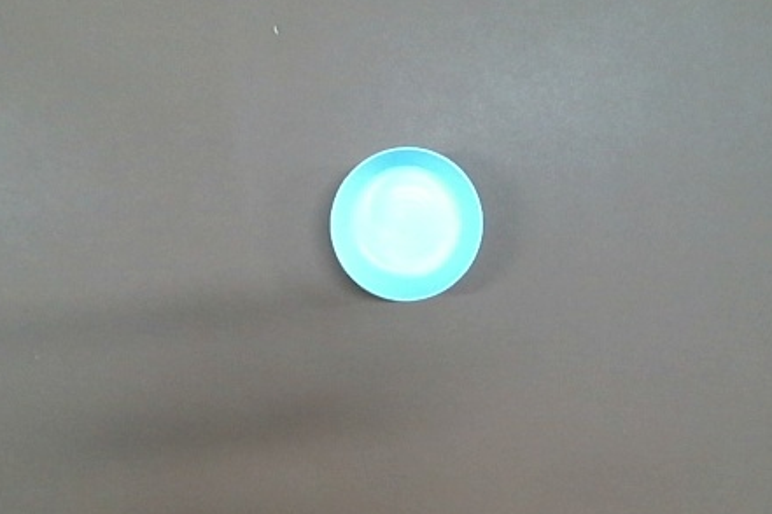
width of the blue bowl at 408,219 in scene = 12 cm
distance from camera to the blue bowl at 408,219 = 56 cm
